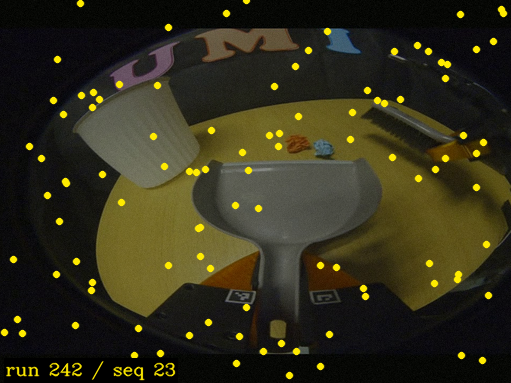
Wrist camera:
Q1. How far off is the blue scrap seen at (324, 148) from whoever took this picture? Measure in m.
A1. Approx. 0.217 meters.

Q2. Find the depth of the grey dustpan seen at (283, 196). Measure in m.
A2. Approx. 0.180 meters.

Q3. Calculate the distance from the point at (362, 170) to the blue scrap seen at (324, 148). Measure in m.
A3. Approx. 0.072 meters.

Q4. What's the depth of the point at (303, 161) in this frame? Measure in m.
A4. Approx. 0.196 meters.

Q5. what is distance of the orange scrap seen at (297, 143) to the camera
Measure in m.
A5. Approx. 0.255 meters.

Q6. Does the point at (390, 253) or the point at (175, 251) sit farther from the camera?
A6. The point at (175, 251).

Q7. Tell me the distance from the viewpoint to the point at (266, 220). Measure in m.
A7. Approx. 0.169 meters.

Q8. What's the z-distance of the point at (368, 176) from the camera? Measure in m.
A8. Approx. 0.153 meters.

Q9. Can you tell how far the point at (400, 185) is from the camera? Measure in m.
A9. Approx. 0.165 meters.

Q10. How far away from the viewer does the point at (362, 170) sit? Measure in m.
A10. Approx. 0.164 meters.

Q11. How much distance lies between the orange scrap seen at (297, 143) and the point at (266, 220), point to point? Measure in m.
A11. Approx. 0.159 meters.

